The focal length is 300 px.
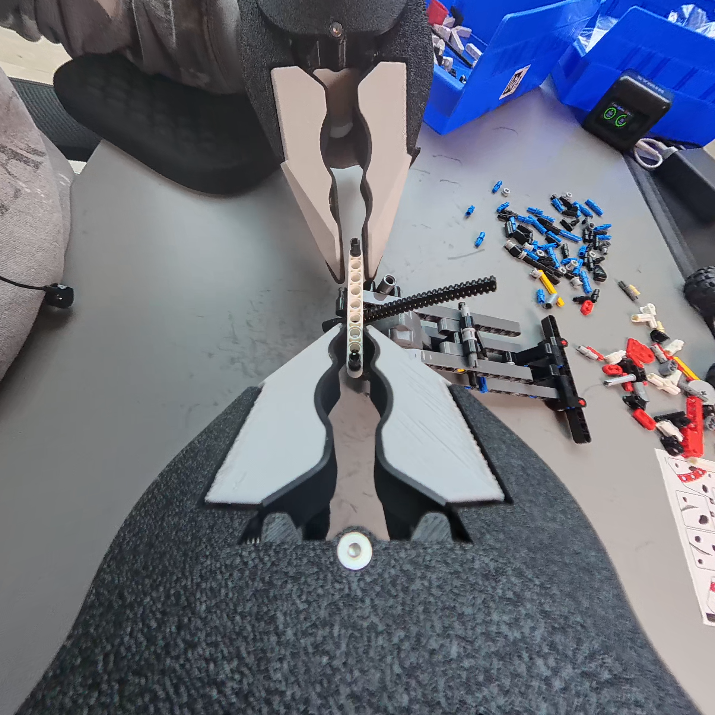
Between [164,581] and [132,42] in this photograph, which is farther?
[132,42]

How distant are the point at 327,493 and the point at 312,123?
0.552 feet

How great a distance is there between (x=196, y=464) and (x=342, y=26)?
0.634 feet

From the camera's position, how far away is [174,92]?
0.822ft

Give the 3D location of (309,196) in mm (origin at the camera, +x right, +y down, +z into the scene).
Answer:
(-25, -83, 155)

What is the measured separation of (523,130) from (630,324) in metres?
0.29

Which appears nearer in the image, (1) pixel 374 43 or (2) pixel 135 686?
(2) pixel 135 686

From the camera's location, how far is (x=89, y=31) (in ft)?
0.77

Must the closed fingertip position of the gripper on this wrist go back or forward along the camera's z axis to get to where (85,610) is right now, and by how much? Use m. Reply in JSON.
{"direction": "back", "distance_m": 0.104}

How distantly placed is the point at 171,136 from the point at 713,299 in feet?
1.67

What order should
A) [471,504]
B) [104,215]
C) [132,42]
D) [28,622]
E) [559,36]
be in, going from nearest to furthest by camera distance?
[471,504]
[28,622]
[104,215]
[132,42]
[559,36]

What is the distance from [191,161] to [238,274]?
9.8 centimetres

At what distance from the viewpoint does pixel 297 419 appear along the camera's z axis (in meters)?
0.08

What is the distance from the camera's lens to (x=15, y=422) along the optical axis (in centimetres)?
15.5

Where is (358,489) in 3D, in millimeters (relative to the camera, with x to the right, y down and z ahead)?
(1, 78, 177)

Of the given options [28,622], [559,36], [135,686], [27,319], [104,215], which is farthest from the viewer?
[559,36]

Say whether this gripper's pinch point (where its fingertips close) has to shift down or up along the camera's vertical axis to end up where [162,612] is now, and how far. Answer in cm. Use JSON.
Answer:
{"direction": "down", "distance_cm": 5.2}

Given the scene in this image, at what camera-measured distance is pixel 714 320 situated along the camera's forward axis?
1.009 ft

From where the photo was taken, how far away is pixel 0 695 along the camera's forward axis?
118 mm

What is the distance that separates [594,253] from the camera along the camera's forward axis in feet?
1.02

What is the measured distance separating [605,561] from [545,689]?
1.05 inches

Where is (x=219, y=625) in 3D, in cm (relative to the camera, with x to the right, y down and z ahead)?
(-2.0, 3.9, 4.3)

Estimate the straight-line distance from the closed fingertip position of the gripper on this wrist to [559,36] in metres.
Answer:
0.48

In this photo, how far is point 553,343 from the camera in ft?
0.73

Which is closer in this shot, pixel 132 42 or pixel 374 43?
pixel 374 43

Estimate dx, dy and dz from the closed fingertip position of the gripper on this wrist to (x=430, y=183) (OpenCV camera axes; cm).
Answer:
(7.5, -16.3, 15.4)

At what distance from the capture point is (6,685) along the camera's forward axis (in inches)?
4.71
